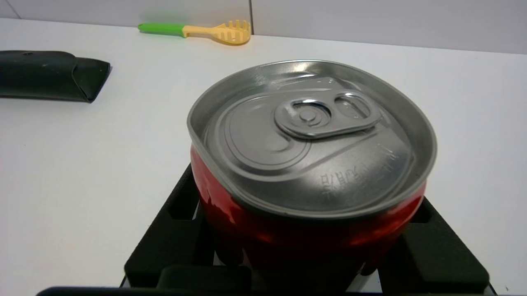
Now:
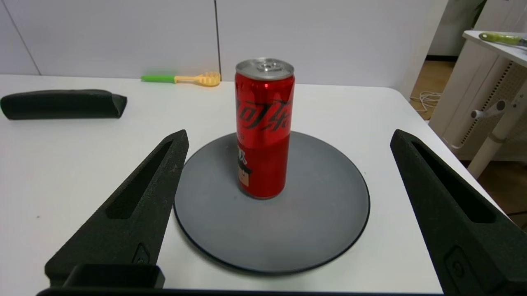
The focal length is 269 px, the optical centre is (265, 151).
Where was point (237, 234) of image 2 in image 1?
out of view
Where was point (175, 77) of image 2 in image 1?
[184, 28]
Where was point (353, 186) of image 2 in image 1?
out of view
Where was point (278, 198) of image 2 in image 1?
out of view
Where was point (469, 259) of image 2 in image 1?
on the gripper
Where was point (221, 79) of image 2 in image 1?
[253, 33]
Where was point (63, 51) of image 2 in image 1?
out of view
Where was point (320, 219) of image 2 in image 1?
out of view
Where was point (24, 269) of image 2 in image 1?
out of view
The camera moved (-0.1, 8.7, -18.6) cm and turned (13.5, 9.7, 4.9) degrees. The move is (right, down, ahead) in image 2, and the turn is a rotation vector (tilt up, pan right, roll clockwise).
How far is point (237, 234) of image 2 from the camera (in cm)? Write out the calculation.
Match in image 1: out of view, so can't triangulate
Depth by eye ≈ 27.1 cm
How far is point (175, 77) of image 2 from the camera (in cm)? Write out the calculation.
Match in image 1: (184, 28)
Lens distortion: small
With the camera's turn undone = (184, 28) rotated by (-13.5, -9.7, -4.9) degrees = (132, 102)
Parallax in x = 132 - 175 = -43 px
Pixels from centre = 132 - 265 = -133 px
Depth = (focal length × move right - pixels from centre × move ahead) / parallax = (269 × (-0.1) - (-133) × (-18.6)) / (-43) = (-26.9 - 2473.8) / (-43) = -2500.7 / (-43) = 58.2 cm
